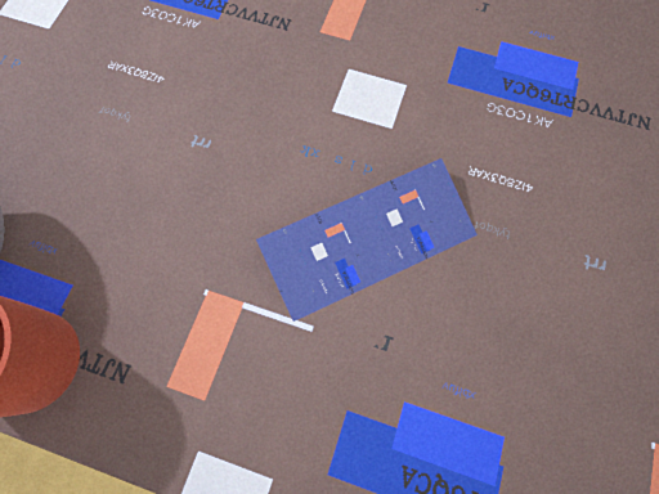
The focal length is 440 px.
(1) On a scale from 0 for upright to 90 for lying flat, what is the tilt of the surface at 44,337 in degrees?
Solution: Approx. 1 deg
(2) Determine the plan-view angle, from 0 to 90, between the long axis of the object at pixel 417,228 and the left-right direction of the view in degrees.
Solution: Approx. 26 deg
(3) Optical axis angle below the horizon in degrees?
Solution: Approx. 72 deg
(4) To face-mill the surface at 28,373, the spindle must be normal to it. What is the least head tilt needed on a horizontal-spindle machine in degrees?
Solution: Approx. 1 deg
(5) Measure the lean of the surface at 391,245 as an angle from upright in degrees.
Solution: Approx. 75 deg
